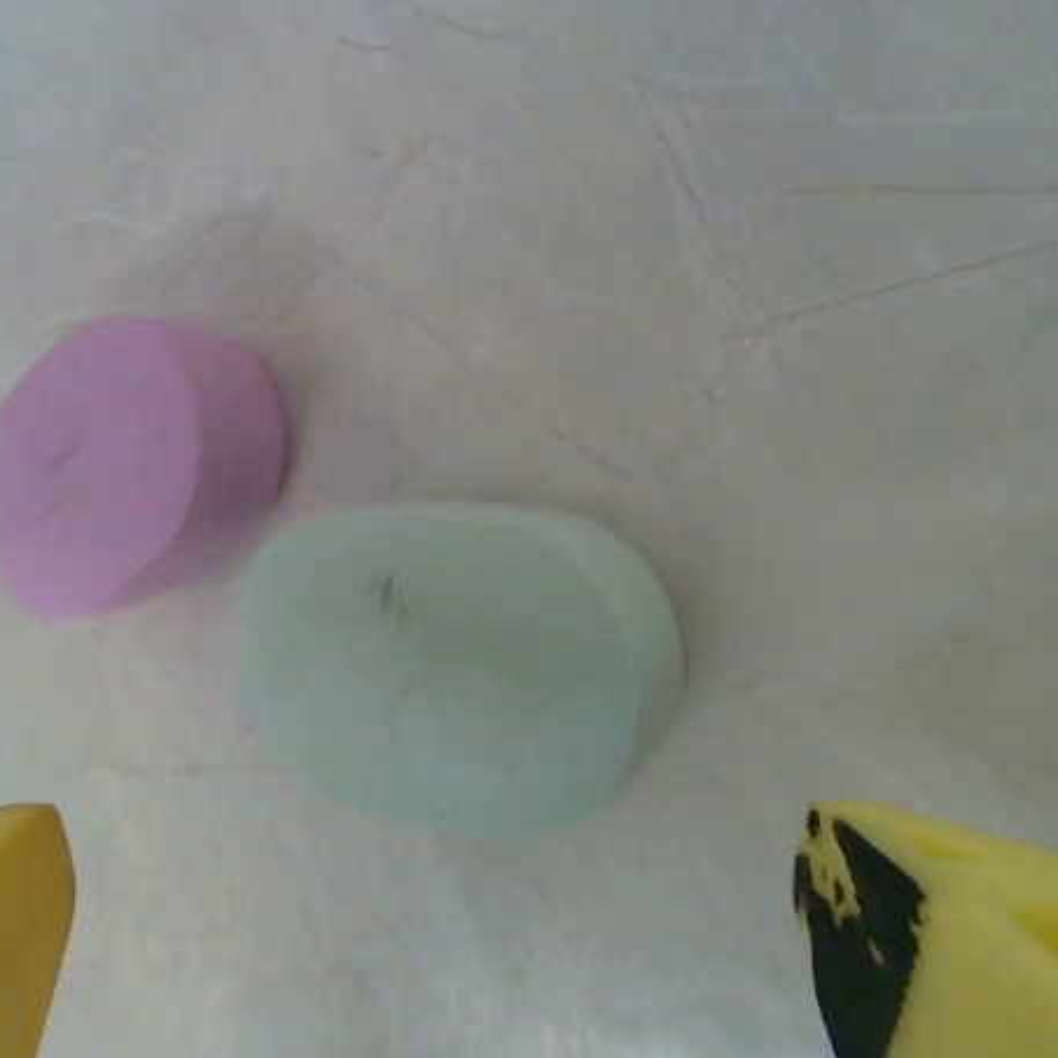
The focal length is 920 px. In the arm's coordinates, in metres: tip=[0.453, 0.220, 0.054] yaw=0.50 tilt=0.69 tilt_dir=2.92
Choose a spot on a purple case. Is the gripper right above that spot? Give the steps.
Purple case: at (124, 458)
Going straight down, the gripper lands at: (506, 802)
Error right in the image: about -0.062 m
Error up in the image: about 0.042 m
Image right, in the arm's axes = (cos(yaw), sin(yaw)) = (cos(0.50), sin(0.50)) = (0.878, 0.479)
Image up, in the arm's axes = (-sin(yaw), cos(yaw)) = (-0.479, 0.878)
Move = error right * image right + error up * image up = -0.062 * (0.878, 0.479) + 0.042 * (-0.479, 0.878) = (-0.075, 0.007) m
Goal = tip + move = (0.453, 0.220) + (-0.075, 0.007) = (0.378, 0.227) m
Distance to move = sqrt((-0.075)^2 + 0.007^2) = 0.075 m
Lined up (within 0.02 m)? 0.075 >= 0.02, so no
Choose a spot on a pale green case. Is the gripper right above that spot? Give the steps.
Pale green case: at (463, 662)
Going straight down, the gripper lands at: (506, 802)
Error right in the image: about -0.004 m
Error up in the image: about 0.017 m
Image right, in the arm's axes = (cos(yaw), sin(yaw)) = (cos(0.50), sin(0.50)) = (0.878, 0.479)
Image up, in the arm's axes = (-sin(yaw), cos(yaw)) = (-0.479, 0.878)
Move = error right * image right + error up * image up = -0.004 * (0.878, 0.479) + 0.017 * (-0.479, 0.878) = (-0.012, 0.013) m
Goal = tip + move = (0.453, 0.220) + (-0.012, 0.013) = (0.441, 0.233) m
Distance to move = sqrt((-0.012)^2 + 0.013^2) = 0.018 m
Lined up (within 0.02 m)? 0.018 < 0.02, so yes
